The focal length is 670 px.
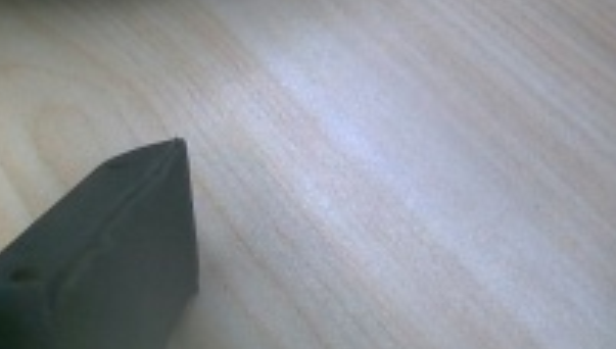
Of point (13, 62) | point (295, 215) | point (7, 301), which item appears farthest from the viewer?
point (13, 62)

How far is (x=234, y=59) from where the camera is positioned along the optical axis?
125 millimetres

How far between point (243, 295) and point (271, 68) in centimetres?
4.2

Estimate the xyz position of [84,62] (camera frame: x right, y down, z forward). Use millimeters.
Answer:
(-41, -21, 128)

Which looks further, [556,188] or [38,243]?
[556,188]

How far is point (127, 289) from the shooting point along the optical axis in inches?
2.96

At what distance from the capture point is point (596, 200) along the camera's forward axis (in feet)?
0.342

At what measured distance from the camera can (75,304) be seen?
0.065m

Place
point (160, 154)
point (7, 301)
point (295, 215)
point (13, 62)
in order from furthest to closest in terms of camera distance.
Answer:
point (13, 62), point (295, 215), point (160, 154), point (7, 301)

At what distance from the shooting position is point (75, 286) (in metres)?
0.065

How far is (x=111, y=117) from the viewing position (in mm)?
122

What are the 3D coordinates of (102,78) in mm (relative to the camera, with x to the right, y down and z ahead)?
(-37, -18, 127)

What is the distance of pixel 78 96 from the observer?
0.411ft

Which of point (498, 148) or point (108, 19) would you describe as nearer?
point (498, 148)

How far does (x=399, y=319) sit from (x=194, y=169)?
4.3 centimetres

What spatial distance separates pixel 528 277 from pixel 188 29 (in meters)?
0.077

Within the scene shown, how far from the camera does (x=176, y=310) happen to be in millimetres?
95

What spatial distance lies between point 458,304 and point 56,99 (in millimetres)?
80

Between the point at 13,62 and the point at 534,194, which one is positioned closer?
the point at 534,194

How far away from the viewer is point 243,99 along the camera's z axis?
12.1 centimetres

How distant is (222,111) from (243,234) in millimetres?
24

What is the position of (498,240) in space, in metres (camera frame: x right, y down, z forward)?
(0.030, 0.010, 0.104)
